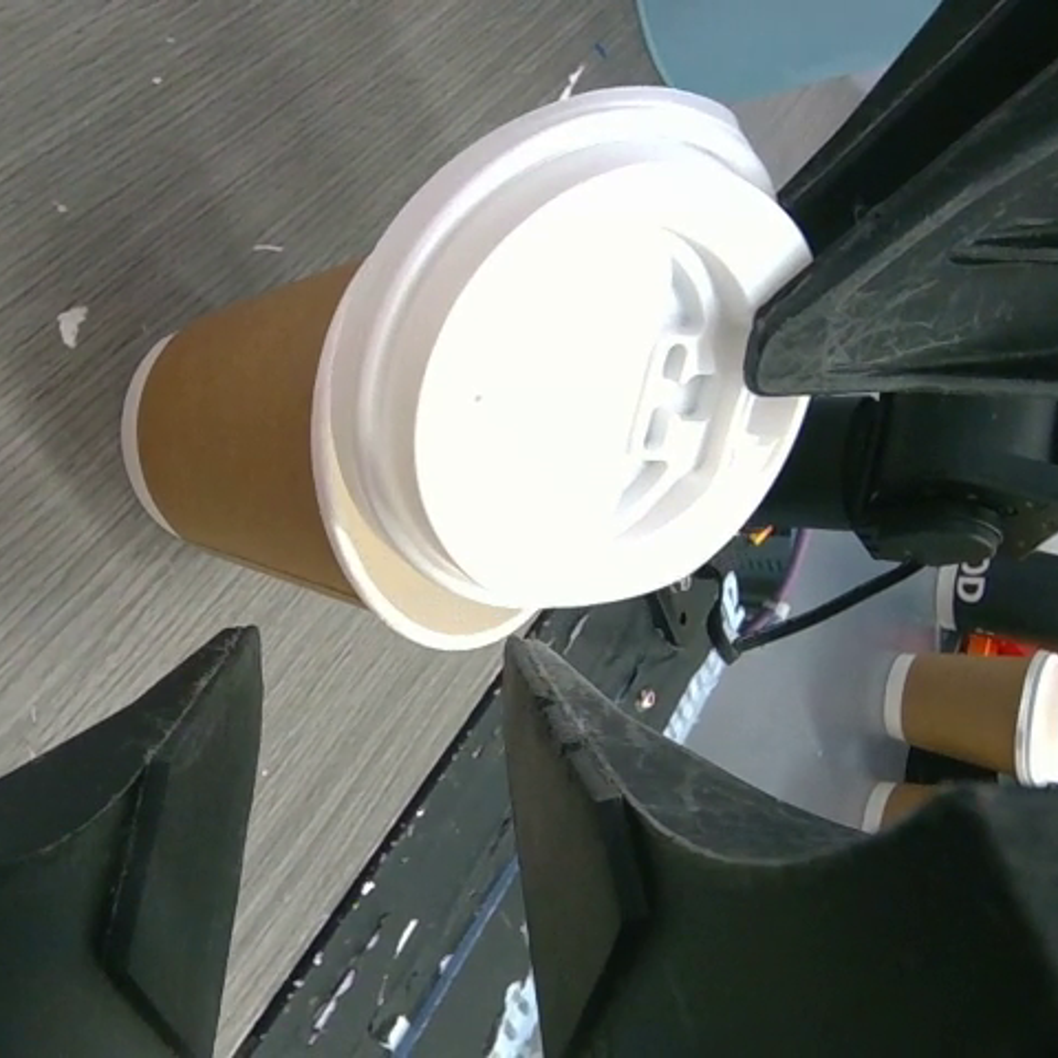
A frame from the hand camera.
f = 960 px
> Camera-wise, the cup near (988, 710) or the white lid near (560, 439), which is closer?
white lid
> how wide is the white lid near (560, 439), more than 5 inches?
nope
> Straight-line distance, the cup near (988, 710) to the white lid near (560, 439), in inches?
23.6
